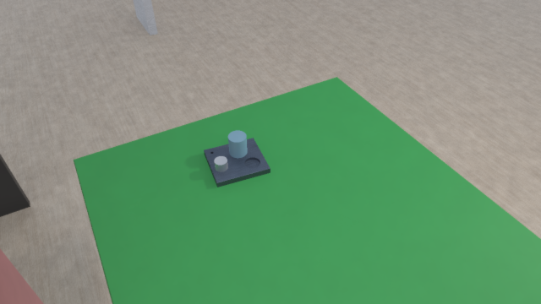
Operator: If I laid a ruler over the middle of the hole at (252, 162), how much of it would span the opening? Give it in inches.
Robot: 1.3 inches
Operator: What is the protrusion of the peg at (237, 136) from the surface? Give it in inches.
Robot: 1.7 inches
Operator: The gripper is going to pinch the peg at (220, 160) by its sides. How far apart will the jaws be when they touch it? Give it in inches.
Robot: 1.0 inches
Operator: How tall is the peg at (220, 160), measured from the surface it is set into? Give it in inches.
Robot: 0.8 inches
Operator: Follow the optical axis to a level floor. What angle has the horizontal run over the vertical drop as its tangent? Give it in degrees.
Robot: 48 degrees
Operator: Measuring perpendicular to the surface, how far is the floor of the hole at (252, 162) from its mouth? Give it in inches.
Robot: 0.2 inches
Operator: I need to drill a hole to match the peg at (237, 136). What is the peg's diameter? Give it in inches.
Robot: 1.5 inches
